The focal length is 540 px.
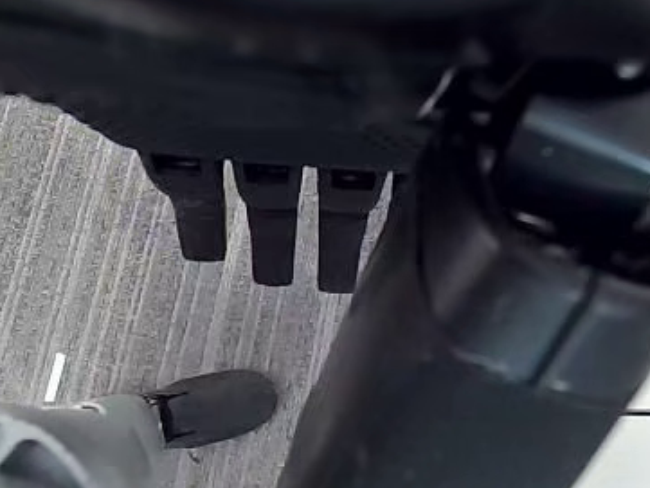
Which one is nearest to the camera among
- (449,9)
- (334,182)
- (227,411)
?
(449,9)

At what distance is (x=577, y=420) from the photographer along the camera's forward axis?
54mm

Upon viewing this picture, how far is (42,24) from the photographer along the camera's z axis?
54 mm

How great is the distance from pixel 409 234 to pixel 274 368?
565 mm

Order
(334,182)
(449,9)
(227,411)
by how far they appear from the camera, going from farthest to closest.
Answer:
(227,411) > (334,182) > (449,9)

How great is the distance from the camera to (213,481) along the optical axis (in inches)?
22.43

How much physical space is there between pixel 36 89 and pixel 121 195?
0.584 metres

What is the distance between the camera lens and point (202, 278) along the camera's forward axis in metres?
0.611

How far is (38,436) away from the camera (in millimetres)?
161

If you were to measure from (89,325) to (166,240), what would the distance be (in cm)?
11.9

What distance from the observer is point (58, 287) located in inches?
23.04

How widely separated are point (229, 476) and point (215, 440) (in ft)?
0.147

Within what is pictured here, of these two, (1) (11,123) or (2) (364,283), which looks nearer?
(2) (364,283)

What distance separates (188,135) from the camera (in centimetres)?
9.3

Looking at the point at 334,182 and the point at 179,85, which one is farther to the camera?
the point at 334,182

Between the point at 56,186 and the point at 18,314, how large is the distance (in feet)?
0.462

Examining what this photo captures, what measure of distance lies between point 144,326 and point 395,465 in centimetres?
56.9

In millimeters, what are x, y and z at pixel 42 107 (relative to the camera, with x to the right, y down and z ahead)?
(-308, -148, 626)

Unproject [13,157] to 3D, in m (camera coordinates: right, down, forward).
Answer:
(-0.332, -0.091, 0.609)

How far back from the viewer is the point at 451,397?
56 mm

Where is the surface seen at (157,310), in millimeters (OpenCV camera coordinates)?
(-182, 73, 596)

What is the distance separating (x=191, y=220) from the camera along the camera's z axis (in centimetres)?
14.8

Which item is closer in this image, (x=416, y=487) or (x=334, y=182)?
(x=416, y=487)
